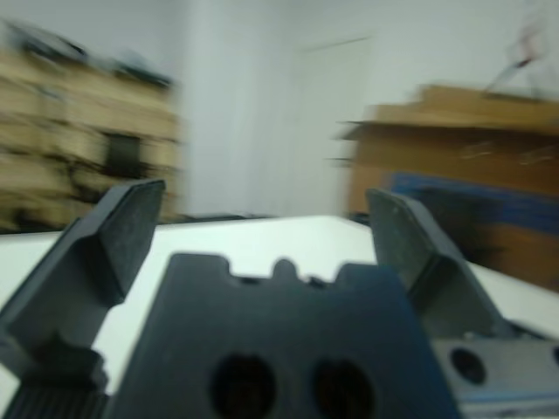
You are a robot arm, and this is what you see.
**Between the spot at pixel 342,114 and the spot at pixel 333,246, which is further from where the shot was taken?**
The spot at pixel 342,114 is further away.

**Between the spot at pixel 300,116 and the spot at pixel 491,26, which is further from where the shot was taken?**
The spot at pixel 300,116 is further away.

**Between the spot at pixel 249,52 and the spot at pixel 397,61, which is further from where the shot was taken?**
The spot at pixel 249,52 is further away.

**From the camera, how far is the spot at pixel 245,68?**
2.90 m, roughly.

